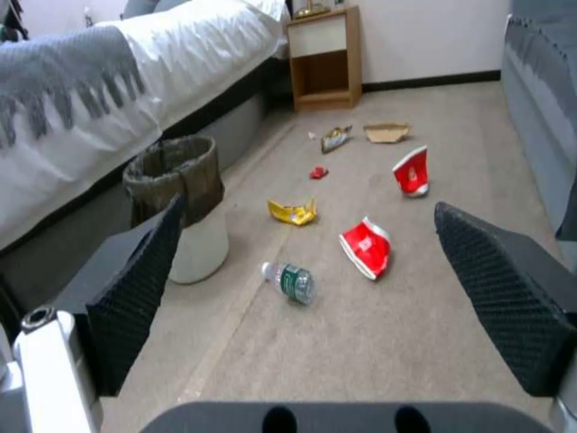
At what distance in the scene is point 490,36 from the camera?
1648mm

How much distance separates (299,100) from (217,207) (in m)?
1.288

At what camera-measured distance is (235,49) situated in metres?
1.388

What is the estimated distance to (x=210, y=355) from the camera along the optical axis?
2.064 ft

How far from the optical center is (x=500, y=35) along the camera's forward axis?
162.7 centimetres

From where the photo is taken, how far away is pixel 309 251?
2.759 ft

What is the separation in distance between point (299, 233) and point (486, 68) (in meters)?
1.548

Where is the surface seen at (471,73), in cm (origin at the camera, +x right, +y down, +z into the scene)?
(109.9, -64.5, 175.2)

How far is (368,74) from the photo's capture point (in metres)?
1.990

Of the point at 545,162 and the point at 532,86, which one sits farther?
the point at 532,86

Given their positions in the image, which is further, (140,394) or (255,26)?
(255,26)

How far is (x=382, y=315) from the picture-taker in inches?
24.54

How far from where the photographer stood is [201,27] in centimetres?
122.3

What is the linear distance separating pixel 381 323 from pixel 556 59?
65.1 cm

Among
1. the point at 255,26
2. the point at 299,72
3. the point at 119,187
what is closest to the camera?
the point at 119,187

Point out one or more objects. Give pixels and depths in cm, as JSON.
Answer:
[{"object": "trash can", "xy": [201, 189], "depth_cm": 74.8}]

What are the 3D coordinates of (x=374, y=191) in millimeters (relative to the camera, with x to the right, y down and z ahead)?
(297, -66, 1022)

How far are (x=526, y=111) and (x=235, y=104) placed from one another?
1.197m
